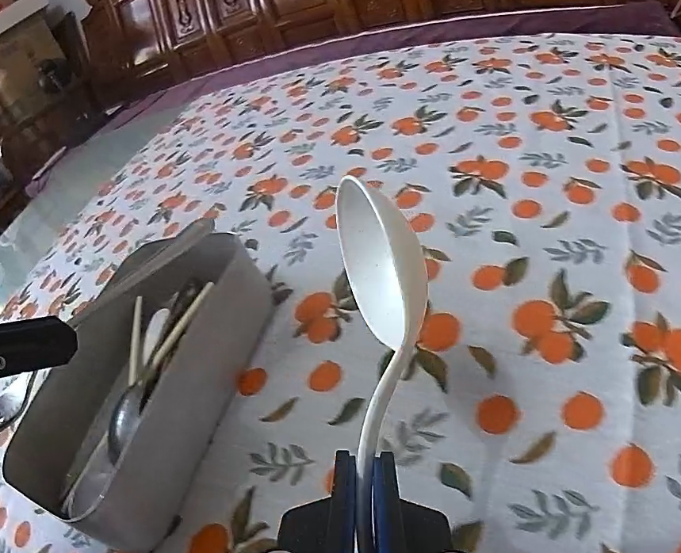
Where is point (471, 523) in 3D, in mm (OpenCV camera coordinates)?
(56, 105, 185)

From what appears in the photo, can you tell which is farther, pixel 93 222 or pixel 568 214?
pixel 93 222

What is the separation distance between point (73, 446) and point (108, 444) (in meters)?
0.048

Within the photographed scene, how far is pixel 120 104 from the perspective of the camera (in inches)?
73.58

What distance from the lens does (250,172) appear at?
0.515 m

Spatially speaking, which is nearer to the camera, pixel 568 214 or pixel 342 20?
pixel 568 214

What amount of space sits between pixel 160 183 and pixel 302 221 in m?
0.299

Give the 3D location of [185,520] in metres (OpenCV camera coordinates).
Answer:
(-0.087, 0.131, 0.234)

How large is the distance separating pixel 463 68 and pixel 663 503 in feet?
1.718

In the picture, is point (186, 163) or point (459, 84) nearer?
point (459, 84)

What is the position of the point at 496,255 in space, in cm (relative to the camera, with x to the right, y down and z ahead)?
(9.8, -1.5, 29.7)

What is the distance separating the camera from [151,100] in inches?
64.46

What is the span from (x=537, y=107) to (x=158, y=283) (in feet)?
1.229

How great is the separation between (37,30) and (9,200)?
30.16 inches

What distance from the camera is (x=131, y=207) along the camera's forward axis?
0.589 meters

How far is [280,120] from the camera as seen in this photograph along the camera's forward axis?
0.602m

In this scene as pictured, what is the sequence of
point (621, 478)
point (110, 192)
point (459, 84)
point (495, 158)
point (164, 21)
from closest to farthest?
point (621, 478) → point (495, 158) → point (459, 84) → point (110, 192) → point (164, 21)

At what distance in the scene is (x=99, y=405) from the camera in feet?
1.065

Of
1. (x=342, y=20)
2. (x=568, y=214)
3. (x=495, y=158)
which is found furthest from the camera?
(x=342, y=20)

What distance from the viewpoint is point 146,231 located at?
51.1cm

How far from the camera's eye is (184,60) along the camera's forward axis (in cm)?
162.5

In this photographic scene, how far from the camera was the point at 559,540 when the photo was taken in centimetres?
16.5

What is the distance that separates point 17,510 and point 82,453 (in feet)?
0.268
